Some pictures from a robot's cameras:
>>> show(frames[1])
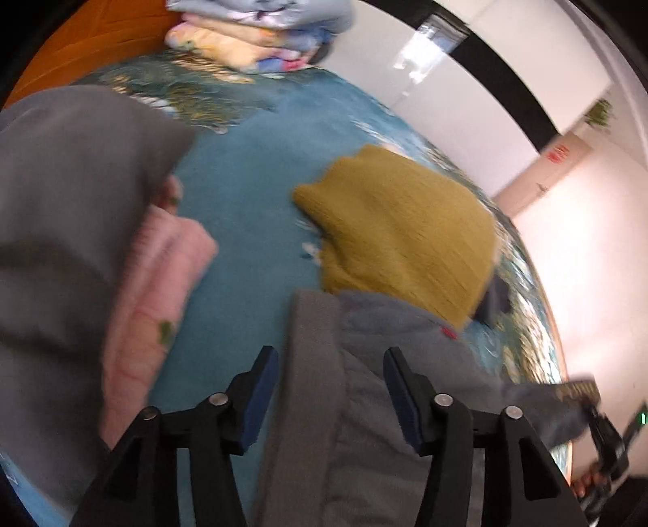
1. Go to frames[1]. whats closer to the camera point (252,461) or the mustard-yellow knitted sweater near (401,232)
point (252,461)
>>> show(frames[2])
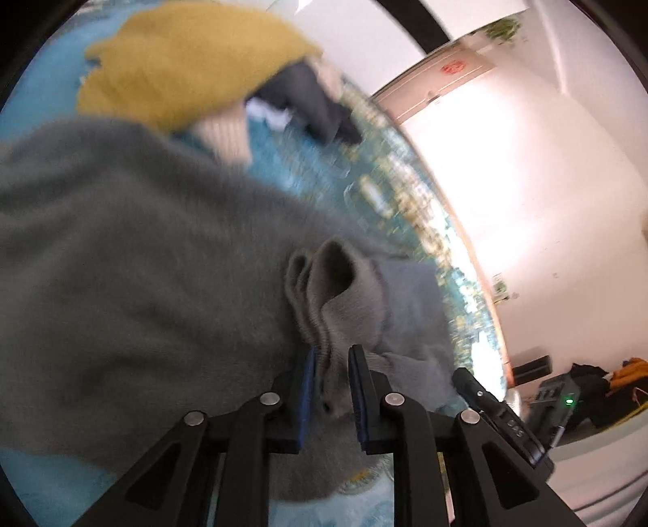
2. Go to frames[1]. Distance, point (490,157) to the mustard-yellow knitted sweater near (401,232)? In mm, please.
1722 millimetres
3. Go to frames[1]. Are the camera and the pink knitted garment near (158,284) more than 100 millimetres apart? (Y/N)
Y
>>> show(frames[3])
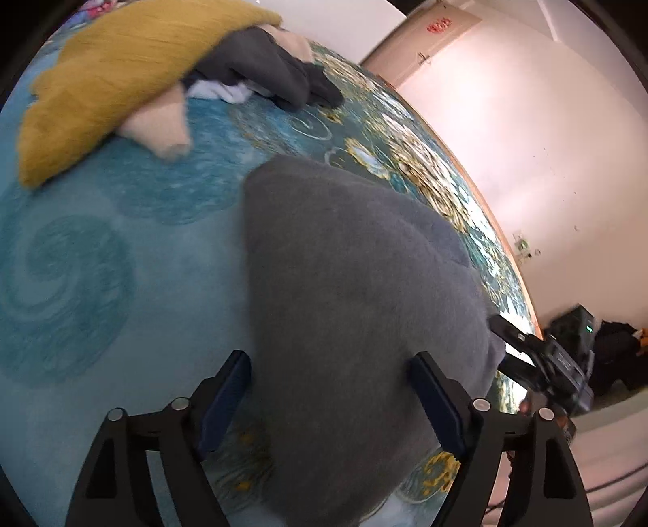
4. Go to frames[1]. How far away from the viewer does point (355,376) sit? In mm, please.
180 millimetres
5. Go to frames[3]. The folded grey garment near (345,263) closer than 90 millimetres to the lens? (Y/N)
N
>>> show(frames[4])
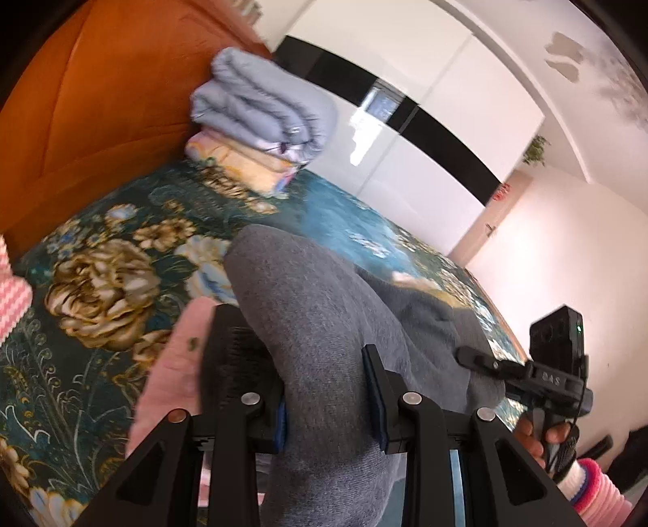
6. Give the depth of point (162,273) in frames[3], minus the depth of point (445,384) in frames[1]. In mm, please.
-92 millimetres
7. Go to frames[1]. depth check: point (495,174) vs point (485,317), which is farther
point (495,174)
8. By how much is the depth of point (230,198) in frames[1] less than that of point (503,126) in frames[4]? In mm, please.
1132 millimetres
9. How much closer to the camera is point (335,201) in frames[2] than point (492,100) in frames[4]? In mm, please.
981 millimetres
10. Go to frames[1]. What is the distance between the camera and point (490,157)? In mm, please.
1333 millimetres
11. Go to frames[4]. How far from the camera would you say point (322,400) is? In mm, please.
86 millimetres
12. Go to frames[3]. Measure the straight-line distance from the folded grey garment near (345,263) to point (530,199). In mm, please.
2157 millimetres
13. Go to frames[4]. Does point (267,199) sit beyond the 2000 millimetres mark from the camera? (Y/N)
N
